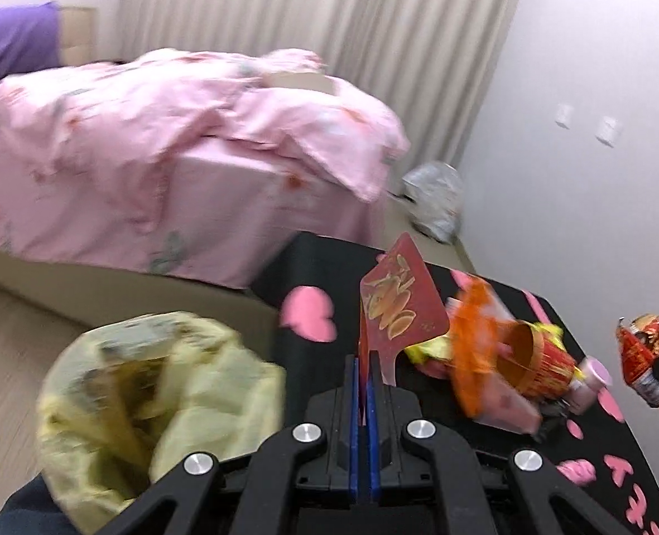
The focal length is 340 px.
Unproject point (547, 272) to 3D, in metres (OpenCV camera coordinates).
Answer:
(0.798, 0.010, 1.077)

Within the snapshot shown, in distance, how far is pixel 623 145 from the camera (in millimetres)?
728

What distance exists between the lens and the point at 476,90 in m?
1.953

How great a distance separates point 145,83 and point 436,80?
2.005 metres

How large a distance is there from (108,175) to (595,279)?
124.4cm

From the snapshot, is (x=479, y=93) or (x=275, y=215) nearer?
(x=275, y=215)

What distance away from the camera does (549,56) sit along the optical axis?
45.92 inches

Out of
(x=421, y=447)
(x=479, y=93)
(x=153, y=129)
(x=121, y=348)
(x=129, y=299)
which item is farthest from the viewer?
(x=479, y=93)

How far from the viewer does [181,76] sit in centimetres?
55.0

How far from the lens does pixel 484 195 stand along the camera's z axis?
5.697ft

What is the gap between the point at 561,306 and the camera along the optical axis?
3.144ft

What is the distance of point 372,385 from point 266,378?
22.2 cm

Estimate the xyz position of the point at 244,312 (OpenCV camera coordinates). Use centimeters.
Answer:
(-18.0, 9.3, 70.2)

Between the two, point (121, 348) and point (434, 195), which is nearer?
point (121, 348)

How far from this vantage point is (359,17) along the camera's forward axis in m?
1.780

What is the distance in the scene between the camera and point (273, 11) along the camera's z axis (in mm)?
1796

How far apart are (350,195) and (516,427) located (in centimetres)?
43.7

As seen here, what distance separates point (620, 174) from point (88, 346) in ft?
4.152

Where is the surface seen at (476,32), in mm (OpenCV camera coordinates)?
(943, -1604, 1743)

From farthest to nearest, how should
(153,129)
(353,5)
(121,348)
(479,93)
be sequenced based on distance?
(479,93), (353,5), (153,129), (121,348)

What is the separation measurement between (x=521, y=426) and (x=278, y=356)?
0.808 ft

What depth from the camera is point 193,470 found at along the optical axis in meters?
0.062

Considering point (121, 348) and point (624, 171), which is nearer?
point (121, 348)
